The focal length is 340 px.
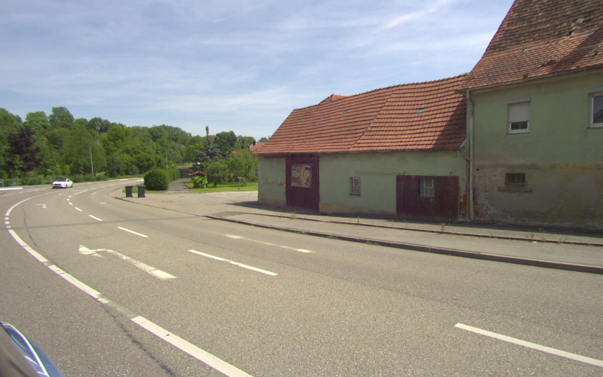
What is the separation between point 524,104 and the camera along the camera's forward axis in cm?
1199

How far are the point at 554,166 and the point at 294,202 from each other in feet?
49.3

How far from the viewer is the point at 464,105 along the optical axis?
15468 millimetres

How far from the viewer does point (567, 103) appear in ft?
35.8

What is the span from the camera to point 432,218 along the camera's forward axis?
48.1 ft

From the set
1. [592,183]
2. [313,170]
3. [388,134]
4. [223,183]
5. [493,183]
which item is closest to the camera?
[592,183]

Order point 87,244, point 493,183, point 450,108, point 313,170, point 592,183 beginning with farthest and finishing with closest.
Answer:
point 313,170 → point 450,108 → point 493,183 → point 592,183 → point 87,244

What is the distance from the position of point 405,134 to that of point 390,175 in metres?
2.13

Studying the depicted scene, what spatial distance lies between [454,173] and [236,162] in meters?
40.2

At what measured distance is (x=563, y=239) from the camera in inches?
324

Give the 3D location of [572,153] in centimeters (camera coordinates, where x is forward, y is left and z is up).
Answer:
(1091, -870, 109)

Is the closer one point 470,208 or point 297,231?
point 297,231

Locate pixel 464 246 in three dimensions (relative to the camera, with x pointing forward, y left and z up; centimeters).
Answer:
(771, -369, -128)

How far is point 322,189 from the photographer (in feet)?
68.0

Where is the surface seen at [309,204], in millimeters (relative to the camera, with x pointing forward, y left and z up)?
(21854, -548, -989)

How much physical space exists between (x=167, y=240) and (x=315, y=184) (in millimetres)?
12391

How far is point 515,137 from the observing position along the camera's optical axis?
12.2 meters

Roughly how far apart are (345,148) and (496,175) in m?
7.99

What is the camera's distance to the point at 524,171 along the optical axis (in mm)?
11963

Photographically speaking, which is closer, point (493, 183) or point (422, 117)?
point (493, 183)

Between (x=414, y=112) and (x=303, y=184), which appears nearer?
(x=414, y=112)

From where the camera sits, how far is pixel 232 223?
14150 mm

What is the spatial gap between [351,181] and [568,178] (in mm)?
9752
